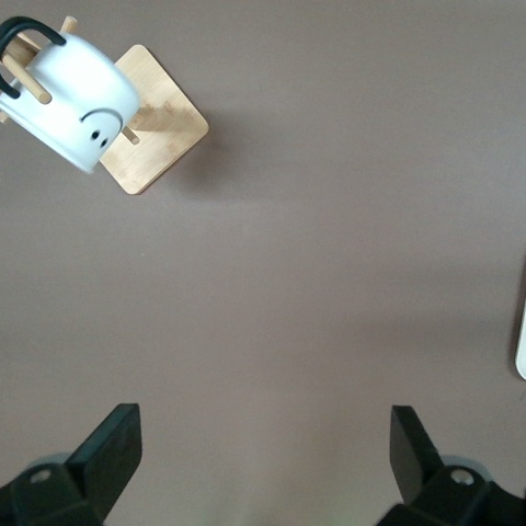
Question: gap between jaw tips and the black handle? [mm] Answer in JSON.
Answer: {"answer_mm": 341}

